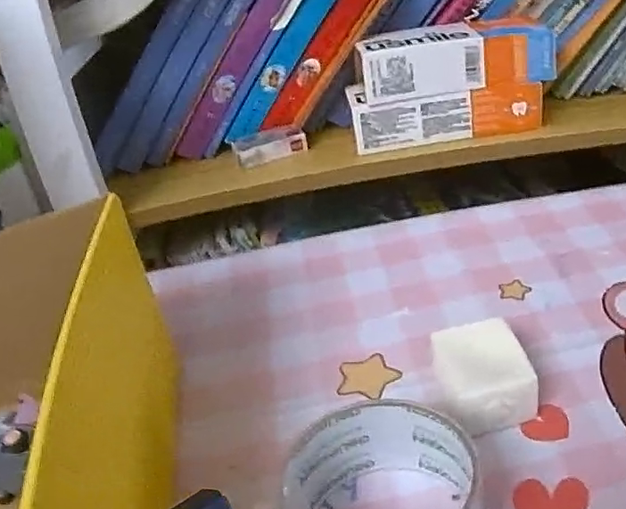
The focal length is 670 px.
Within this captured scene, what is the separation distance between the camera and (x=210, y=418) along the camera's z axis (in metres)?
0.354

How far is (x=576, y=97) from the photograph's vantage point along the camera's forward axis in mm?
533

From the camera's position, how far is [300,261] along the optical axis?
464mm

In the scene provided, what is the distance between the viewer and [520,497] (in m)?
0.271

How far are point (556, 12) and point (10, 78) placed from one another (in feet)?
1.358

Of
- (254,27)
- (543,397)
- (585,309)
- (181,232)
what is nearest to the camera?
(543,397)

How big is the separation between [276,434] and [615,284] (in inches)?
8.81

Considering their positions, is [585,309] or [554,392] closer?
[554,392]

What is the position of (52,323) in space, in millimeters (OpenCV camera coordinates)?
(-153, 35, 365)

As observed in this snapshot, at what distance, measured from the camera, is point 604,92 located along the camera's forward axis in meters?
0.533

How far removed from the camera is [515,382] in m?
0.294

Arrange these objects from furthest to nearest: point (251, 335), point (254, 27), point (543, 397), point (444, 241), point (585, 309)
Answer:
1. point (254, 27)
2. point (444, 241)
3. point (251, 335)
4. point (585, 309)
5. point (543, 397)

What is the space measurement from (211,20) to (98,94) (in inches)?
4.47

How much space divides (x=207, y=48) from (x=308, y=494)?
1.171ft

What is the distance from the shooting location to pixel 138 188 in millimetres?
523

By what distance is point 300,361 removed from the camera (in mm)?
378

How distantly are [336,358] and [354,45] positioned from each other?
0.240 m

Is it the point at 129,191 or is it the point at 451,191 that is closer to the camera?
the point at 129,191

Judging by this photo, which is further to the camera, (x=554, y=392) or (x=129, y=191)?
(x=129, y=191)

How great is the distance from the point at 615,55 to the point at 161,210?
0.393m

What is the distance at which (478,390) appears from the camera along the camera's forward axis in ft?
0.968

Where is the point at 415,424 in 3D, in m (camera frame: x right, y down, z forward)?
(0.043, 0.073, 0.277)

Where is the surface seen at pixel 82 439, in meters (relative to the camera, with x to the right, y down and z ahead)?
(-0.084, 0.063, 0.222)
